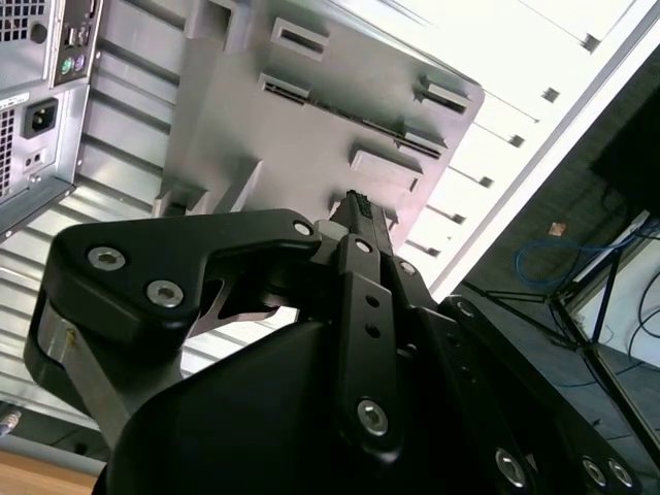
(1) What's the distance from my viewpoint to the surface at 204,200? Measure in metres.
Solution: ~0.351 m
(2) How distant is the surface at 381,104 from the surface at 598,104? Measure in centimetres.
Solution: ~16.4 cm
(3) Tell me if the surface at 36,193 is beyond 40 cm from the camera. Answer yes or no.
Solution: No
